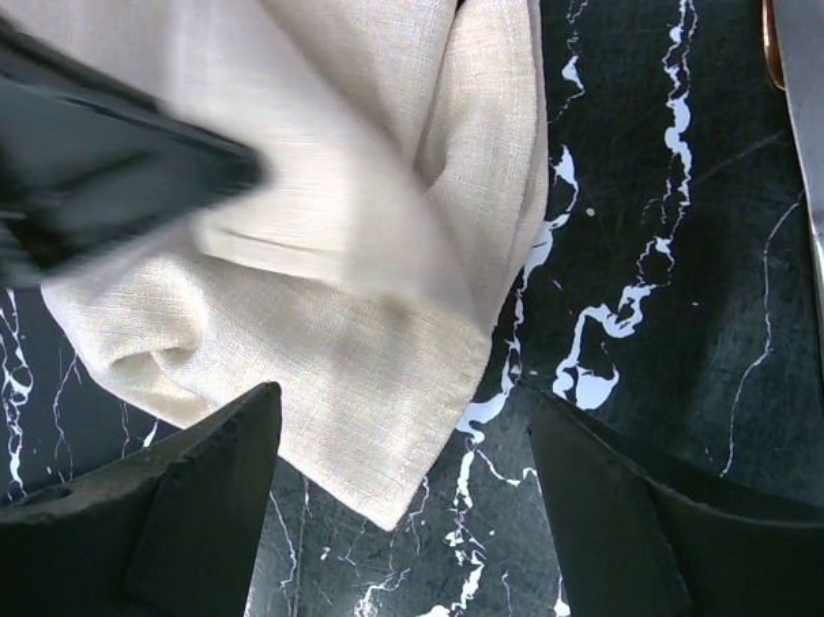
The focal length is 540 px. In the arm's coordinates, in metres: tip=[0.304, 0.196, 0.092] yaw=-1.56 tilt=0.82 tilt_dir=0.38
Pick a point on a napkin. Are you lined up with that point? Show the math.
Napkin: pixel (350, 282)
Going straight down, the gripper lands at: (454, 368)
Offset right in the image: about -0.038 m
Offset up in the image: about 0.032 m
Image right, in the arm's axes = (cos(yaw), sin(yaw)) = (cos(-1.56), sin(-1.56)) = (0.011, -1.000)
Image up, in the arm's axes = (-sin(yaw), cos(yaw)) = (1.000, 0.011)
Move = offset right * image right + offset up * image up = -0.038 * (0.011, -1.000) + 0.032 * (1.000, 0.011) = (0.032, 0.038) m
Target = tip + move = (0.304, 0.196) + (0.032, 0.038) = (0.336, 0.234) m
Distance to move = sqrt(0.032^2 + 0.038^2) = 0.050 m
Lined up (within 0.02 m)? 0.050 >= 0.02, so no
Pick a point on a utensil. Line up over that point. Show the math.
Utensil: pixel (798, 26)
Going straight down, the gripper lands at: (454, 368)
Offset right in the image: about 0.105 m
Offset up in the image: about 0.110 m
Image right, in the arm's axes = (cos(yaw), sin(yaw)) = (cos(-1.56), sin(-1.56)) = (0.011, -1.000)
Image up, in the arm's axes = (-sin(yaw), cos(yaw)) = (1.000, 0.011)
Move = offset right * image right + offset up * image up = 0.105 * (0.011, -1.000) + 0.110 * (1.000, 0.011) = (0.111, -0.104) m
Target = tip + move = (0.304, 0.196) + (0.111, -0.104) = (0.415, 0.092) m
Distance to move = sqrt(0.111^2 + (-0.104)^2) = 0.152 m
Lined up already (within 0.02 m)? 0.152 >= 0.02, so no
